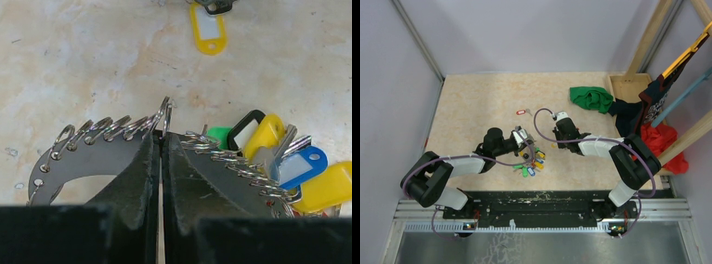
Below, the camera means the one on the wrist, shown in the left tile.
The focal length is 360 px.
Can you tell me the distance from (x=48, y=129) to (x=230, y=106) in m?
0.12

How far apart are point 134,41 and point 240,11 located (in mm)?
81

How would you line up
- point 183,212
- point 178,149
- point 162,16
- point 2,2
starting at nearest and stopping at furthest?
point 183,212 < point 178,149 < point 162,16 < point 2,2

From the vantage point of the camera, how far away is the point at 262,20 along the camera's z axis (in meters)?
0.26

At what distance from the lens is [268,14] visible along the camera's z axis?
257mm

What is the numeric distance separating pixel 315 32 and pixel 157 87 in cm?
11.5

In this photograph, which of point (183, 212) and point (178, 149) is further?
point (178, 149)

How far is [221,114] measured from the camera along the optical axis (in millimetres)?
237

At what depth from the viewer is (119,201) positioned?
3.39 inches

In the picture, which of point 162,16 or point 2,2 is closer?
point 162,16

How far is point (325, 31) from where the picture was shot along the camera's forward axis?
247 mm

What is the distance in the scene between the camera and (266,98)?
0.24 metres

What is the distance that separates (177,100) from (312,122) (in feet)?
0.28

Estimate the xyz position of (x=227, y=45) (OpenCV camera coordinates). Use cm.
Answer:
(3.6, -6.0, 25.2)

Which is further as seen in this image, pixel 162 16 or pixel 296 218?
pixel 162 16

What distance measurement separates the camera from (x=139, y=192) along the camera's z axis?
0.305 ft

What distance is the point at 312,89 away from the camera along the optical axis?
9.26 inches

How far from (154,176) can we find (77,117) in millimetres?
158

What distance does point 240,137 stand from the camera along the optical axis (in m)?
0.20

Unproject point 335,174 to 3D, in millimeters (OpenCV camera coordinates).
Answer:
(90, 24, 212)

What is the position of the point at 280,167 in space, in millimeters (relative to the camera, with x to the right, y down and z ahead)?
(61, 20, 218)

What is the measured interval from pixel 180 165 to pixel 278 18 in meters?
0.18

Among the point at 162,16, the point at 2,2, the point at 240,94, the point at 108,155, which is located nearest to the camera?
the point at 108,155
